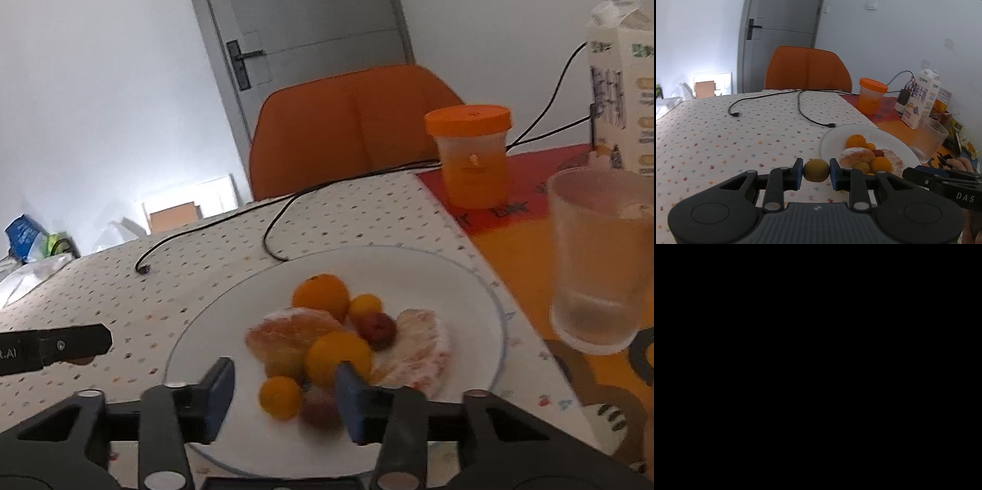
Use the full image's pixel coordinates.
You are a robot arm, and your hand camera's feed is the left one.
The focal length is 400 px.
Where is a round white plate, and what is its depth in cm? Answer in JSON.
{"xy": [458, 294], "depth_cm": 24.1}
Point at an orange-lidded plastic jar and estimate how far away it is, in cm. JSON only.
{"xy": [471, 161], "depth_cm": 38.6}
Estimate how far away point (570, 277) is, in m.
0.193
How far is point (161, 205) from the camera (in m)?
1.865
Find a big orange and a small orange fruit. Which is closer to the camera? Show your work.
Big orange: pixel (321, 297), depth ~ 27.8 cm
Small orange fruit: pixel (281, 396), depth ~ 22.1 cm
Depths: 22.1 < 27.8
Closer to the camera: small orange fruit
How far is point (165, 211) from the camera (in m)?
1.851
